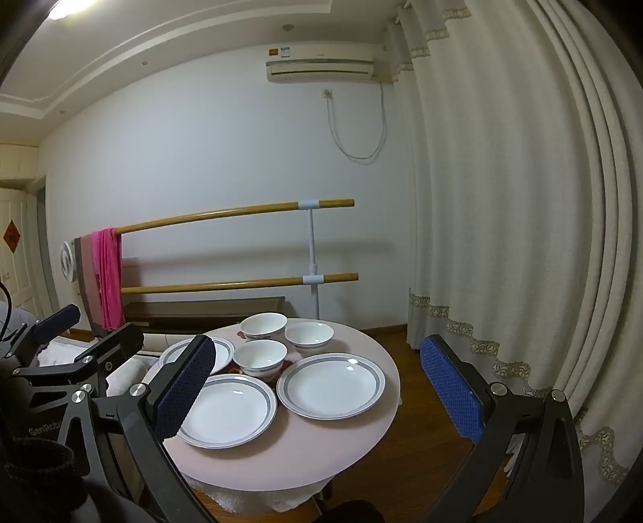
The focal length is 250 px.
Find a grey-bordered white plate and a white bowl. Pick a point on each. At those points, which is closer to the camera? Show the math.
Grey-bordered white plate: pixel (336, 386), depth ~ 45.3 cm
White bowl: pixel (262, 326), depth ~ 63.8 cm
Depths: 45.3 < 63.8
Answer: grey-bordered white plate
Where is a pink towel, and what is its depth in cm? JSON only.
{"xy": [105, 242], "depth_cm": 139.5}
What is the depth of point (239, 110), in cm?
155.4
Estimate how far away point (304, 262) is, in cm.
184.0
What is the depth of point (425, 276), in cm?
149.2
